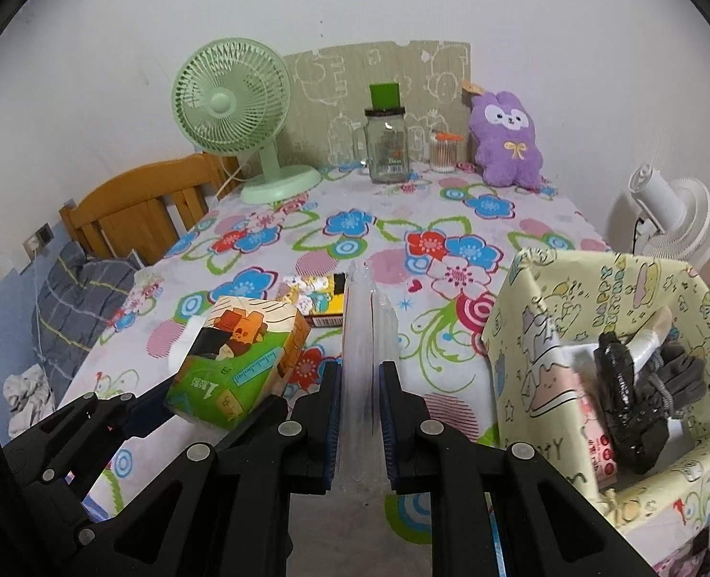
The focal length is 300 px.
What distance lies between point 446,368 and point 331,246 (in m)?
0.216

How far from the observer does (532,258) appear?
0.151 m

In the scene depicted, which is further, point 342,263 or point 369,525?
point 342,263

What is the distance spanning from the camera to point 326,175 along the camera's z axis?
1.948 feet

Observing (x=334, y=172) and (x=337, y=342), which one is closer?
(x=337, y=342)

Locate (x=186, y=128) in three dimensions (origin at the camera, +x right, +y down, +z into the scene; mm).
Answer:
(-296, -284, 404)

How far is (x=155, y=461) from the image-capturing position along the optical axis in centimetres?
17.0

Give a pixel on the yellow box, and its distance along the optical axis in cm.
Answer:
(544,303), 12.1 cm

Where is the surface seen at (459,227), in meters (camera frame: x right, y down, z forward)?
(0.138, -0.082, 0.371)

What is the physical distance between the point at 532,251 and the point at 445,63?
1.764ft

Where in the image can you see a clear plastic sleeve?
(366, 313)

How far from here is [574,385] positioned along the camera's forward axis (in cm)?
8.8

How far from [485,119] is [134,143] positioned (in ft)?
2.995

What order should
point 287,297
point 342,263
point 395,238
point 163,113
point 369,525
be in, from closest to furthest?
point 369,525 → point 287,297 → point 342,263 → point 395,238 → point 163,113

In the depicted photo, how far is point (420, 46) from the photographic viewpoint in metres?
0.438

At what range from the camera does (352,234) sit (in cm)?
38.6

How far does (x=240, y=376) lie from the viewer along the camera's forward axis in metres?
0.121

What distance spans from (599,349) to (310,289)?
0.800 ft

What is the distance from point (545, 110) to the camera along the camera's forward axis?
463 mm
